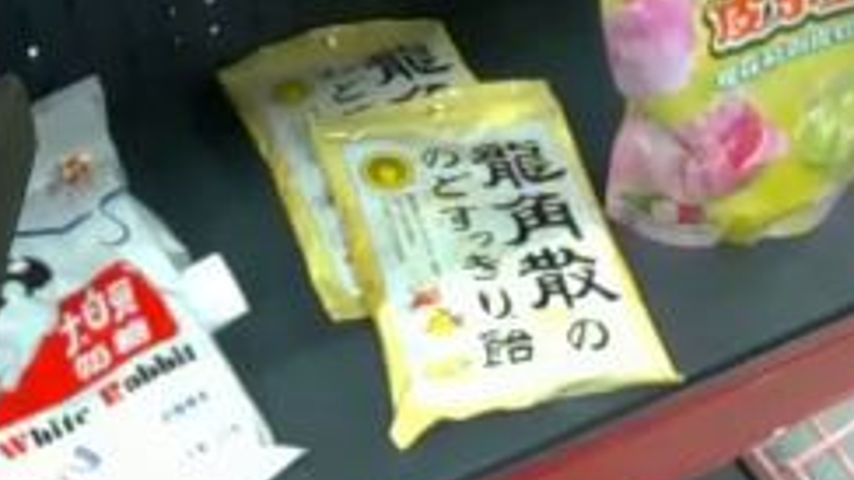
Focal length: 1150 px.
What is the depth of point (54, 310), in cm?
49.5
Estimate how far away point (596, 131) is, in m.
0.621
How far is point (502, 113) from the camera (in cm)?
60.8
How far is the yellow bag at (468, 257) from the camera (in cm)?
56.8
